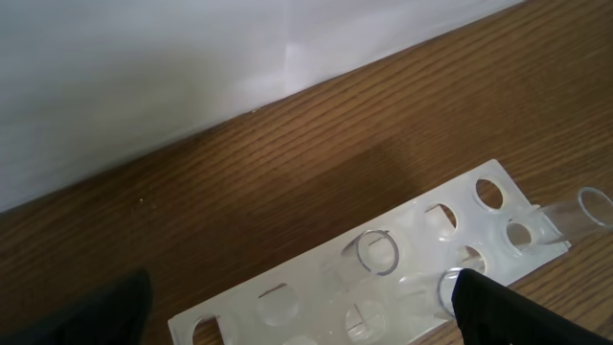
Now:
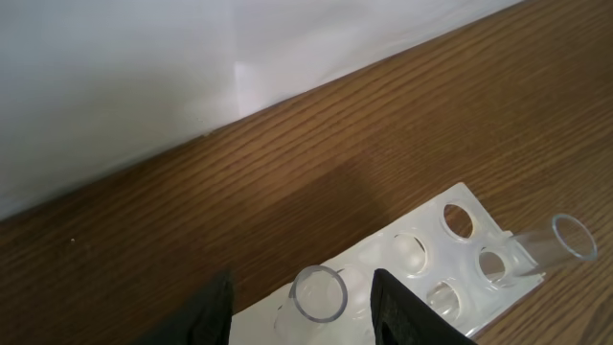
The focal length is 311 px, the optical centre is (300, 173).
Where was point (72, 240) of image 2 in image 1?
[140, 199]
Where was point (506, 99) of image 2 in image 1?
[551, 82]
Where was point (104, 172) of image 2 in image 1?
[166, 141]
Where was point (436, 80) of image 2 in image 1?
[478, 62]
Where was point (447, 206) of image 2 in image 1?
[480, 181]
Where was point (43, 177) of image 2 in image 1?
[118, 144]
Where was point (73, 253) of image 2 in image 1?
[142, 211]
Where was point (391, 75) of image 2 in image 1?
[432, 57]
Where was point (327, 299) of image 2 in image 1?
[371, 254]
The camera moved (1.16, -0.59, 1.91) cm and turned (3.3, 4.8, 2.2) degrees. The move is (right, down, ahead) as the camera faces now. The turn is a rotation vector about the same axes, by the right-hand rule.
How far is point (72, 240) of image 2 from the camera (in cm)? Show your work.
Match in image 1: (140, 199)
Lens distortion: small
Without the rotation = (140, 199) rotated by (-3.3, -4.8, -2.2) degrees = (106, 226)
Parallax in x = 106 - 72 = 34 px
Pixels from centre = 106 - 300 = -194 px
Depth = (focal length × move right - pixels from centre × move ahead) / parallax = (311 × 1.16 - (-194) × 1.91) / 34 = (360.76 - (-370.54)) / 34 = 731.3 / 34 = 21.5 cm
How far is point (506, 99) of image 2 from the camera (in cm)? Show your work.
Match in image 1: (551, 82)
Lens distortion: small
Without the rotation = (551, 82) rotated by (-3.3, -4.8, -2.2) degrees = (504, 98)
Parallax in x = 504 - 506 = -2 px, too small to triangulate
Estimated depth ≈ 30.5 cm
